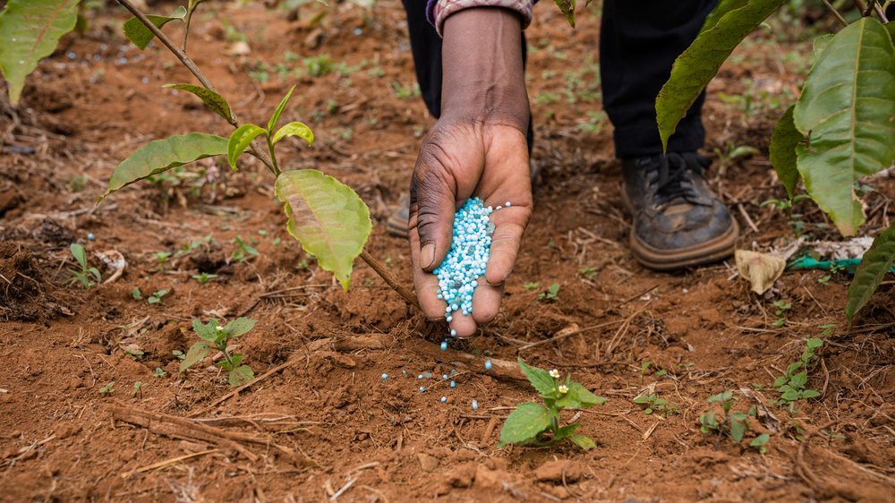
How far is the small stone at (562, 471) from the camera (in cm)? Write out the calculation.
Opposite edges: (534, 471), (584, 471)
True size ≈ 3.8 cm
Size in pixels = 584 − 534 = 50 px
Focal length ≈ 1770 px
Distance from the camera = focal length × true size ÷ size in pixels = 1770 × 3.8 ÷ 50 = 134.5 cm
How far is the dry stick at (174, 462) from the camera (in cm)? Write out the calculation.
Opposite edges: (120, 476), (216, 448)
True size ≈ 7.5 cm
Size in pixels = √((216 − 120)² + (476 − 448)²) = 100 px
Distance from the camera = focal length × true size ÷ size in pixels = 1770 × 7.5 ÷ 100 = 132.8 cm
